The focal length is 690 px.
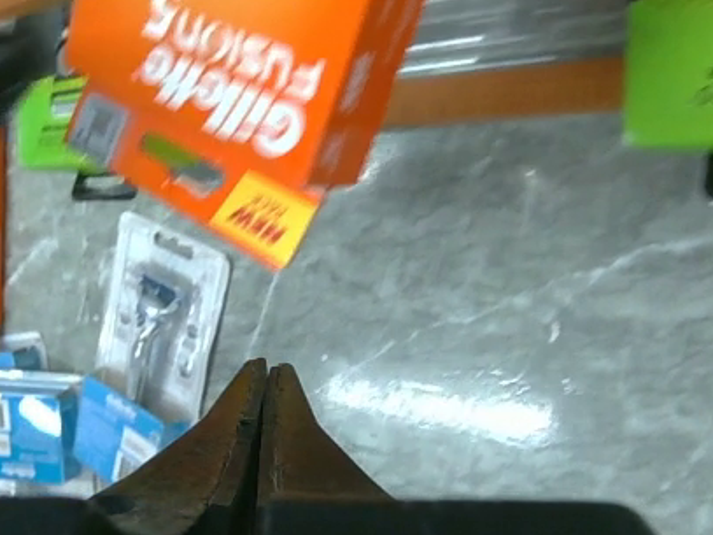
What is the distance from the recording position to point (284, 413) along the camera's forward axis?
4.32 inches

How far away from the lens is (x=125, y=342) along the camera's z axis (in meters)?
0.48

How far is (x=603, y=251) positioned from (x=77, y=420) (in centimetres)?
37.2

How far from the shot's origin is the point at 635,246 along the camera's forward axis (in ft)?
1.00

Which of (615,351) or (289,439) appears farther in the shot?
(615,351)

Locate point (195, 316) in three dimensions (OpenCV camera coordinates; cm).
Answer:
(-10.5, 3.2, 44.1)

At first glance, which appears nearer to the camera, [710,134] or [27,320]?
[710,134]

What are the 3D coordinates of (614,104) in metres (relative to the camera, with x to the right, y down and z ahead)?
(0.100, -0.064, 0.282)

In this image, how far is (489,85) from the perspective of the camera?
0.31 metres

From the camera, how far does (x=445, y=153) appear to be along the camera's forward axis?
1.131 feet

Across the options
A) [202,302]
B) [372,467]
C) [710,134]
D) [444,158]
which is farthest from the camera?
[202,302]

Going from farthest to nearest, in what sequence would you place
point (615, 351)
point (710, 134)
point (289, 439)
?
1. point (615, 351)
2. point (710, 134)
3. point (289, 439)

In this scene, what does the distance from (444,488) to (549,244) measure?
0.450 feet

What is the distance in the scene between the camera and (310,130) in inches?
6.52

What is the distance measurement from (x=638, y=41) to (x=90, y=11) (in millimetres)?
168

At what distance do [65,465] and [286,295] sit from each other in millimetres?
240

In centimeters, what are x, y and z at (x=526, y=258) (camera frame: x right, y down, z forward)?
(7.8, -0.4, 32.9)

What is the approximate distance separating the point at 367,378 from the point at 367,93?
0.23 m

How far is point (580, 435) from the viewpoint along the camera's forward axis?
0.32 m

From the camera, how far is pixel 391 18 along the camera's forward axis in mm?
163

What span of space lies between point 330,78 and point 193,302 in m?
0.30

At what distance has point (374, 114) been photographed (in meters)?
0.17
